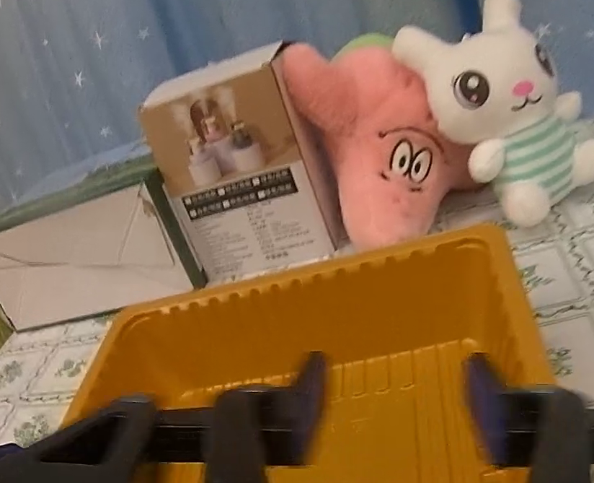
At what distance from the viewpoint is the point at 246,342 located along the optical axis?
0.354 m

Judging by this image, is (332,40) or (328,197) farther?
(332,40)

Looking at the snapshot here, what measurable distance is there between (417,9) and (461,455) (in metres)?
0.477

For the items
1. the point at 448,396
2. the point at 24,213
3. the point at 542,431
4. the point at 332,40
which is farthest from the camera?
the point at 332,40

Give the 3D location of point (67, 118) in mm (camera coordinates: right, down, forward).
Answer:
(-437, -222, 930)

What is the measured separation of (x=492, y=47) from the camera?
38.3 centimetres

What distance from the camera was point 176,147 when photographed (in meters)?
0.467

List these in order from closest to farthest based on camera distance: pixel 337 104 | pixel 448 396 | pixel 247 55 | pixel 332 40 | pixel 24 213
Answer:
pixel 448 396
pixel 337 104
pixel 247 55
pixel 24 213
pixel 332 40

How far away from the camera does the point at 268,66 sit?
424 mm

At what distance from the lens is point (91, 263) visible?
518 mm

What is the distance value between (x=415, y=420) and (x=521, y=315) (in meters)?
0.092

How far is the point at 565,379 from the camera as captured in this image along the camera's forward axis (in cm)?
26.6

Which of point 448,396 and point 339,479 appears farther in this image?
point 448,396

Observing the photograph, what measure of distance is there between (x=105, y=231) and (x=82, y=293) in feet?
0.283

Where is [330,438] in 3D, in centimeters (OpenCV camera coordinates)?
(1.7, 11.3, 29.8)

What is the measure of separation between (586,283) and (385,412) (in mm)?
161

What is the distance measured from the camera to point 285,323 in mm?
342

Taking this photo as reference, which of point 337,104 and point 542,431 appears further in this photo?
point 337,104

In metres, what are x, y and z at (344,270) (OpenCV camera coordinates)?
(0.029, 0.017, 0.322)

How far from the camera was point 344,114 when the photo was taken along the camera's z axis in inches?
17.64

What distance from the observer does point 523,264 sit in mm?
368

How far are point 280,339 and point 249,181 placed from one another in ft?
0.563

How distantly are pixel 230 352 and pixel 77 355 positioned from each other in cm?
22.0
